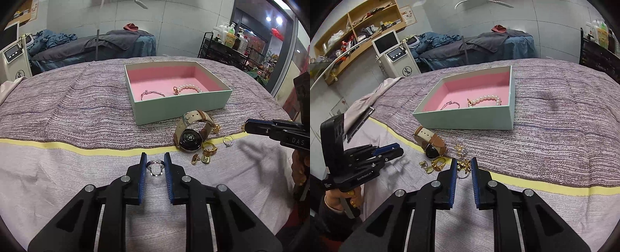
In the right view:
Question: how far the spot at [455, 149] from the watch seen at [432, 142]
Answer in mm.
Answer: 44 millimetres.

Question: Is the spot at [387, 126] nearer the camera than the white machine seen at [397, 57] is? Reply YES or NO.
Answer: YES.

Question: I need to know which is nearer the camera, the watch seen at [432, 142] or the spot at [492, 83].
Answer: The watch seen at [432, 142].

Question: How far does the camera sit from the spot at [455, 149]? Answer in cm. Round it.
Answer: 20 centimetres.

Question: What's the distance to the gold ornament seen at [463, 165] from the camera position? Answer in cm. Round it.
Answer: 17 centimetres.

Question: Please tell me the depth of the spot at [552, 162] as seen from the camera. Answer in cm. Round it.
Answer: 12 centimetres.

